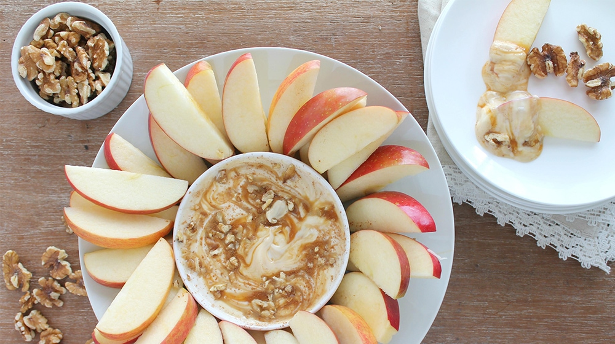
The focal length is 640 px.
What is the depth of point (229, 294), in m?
0.411
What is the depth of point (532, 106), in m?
0.410
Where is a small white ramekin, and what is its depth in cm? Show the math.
Location: (190, 212)
Opposite edges: (200, 303), (310, 168)
Span in pixels = sqrt((310 - 200)^2 + (303 - 168)^2) = 174 px
Physical span ≈ 10.9 cm
Distance = focal length * physical span / span in pixels = 640 * 10.9 / 174 = 40.1 cm
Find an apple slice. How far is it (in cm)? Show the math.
Location: (126, 189)
Opposite edges: (67, 179), (182, 196)
Span in pixels = sqrt((182 - 67)^2 + (196 - 179)^2) = 116 px
Physical span ≈ 7.0 cm
Distance = focal length * physical span / span in pixels = 640 * 7.0 / 116 = 38.6 cm
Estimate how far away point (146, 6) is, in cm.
45.7
